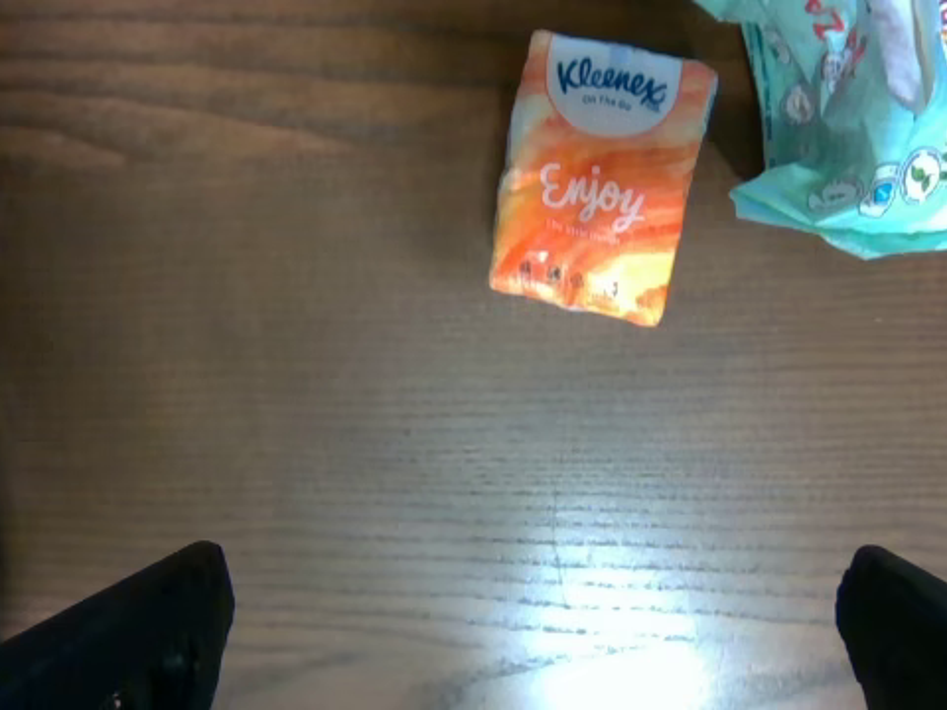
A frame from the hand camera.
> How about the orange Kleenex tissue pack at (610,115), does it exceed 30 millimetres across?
Yep
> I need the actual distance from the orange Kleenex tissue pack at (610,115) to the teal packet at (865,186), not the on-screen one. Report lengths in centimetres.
6.7
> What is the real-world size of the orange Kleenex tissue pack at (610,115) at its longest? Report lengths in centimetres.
7.1
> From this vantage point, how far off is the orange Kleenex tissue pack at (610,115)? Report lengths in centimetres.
17.2
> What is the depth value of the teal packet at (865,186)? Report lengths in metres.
0.159
